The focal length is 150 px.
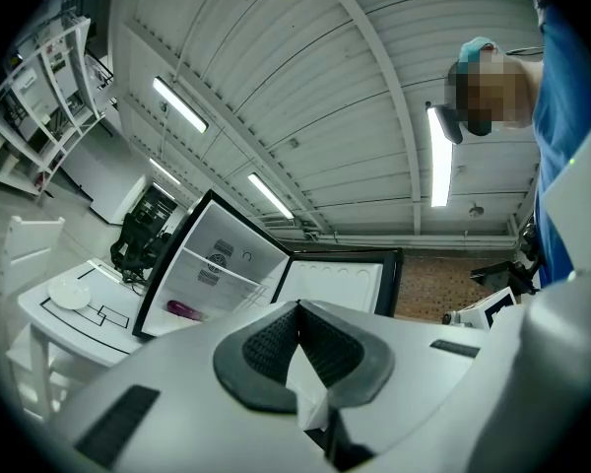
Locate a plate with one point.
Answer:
(68, 294)

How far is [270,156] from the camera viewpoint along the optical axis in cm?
231.2

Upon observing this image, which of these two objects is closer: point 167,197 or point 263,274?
point 263,274

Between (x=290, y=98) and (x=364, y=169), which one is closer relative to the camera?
(x=290, y=98)

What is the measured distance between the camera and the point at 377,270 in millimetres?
308

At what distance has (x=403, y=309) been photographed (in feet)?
6.764

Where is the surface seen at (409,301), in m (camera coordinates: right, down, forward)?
(1.913, 1.116, 2.077)

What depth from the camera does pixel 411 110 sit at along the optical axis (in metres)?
0.993

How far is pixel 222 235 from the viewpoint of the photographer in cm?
61.5

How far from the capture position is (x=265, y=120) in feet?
5.723

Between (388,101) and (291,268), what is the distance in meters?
1.813

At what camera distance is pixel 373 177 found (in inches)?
78.16

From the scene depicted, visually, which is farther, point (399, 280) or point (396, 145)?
point (396, 145)

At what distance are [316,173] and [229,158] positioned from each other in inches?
72.86

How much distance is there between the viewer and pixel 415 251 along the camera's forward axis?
2.413m

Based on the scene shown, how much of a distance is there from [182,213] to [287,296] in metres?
6.144

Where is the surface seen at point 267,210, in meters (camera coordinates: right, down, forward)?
(-0.819, -0.759, 4.273)

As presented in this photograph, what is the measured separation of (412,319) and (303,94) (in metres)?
3.481
